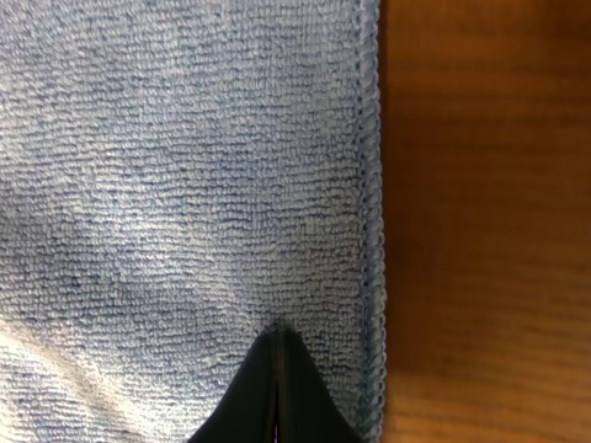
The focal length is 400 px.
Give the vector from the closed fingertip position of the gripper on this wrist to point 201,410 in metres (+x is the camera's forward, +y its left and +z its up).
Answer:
(0.004, 0.019, -0.013)

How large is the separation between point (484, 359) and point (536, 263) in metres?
0.024

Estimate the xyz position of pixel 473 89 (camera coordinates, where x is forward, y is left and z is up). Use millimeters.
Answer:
(80, -35, 26)

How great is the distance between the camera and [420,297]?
0.296 ft

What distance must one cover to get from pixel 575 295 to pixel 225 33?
0.092 meters

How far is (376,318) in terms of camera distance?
0.091m

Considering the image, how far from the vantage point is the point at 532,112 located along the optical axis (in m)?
0.080

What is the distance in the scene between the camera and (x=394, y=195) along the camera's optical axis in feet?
0.282

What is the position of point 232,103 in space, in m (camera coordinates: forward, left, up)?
(0.085, 0.014, 0.025)

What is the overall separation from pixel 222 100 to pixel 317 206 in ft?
0.101

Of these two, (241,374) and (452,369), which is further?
(452,369)

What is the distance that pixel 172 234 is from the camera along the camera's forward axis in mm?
92

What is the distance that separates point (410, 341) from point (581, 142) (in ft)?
0.176

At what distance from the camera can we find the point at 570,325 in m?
0.088

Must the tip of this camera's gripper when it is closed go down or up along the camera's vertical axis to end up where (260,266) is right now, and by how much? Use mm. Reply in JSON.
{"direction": "up", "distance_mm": 24}

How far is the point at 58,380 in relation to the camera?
0.101 meters

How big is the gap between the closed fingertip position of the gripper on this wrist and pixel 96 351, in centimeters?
4.5

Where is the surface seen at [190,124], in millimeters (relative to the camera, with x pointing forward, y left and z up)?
(87, 23, 21)

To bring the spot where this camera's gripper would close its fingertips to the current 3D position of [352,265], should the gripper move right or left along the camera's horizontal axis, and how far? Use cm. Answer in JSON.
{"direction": "right", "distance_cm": 1.8}

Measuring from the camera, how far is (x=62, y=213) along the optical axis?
9.4cm

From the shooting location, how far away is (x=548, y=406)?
3.64 inches

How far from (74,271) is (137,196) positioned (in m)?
0.026

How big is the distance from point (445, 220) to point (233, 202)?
0.046 m
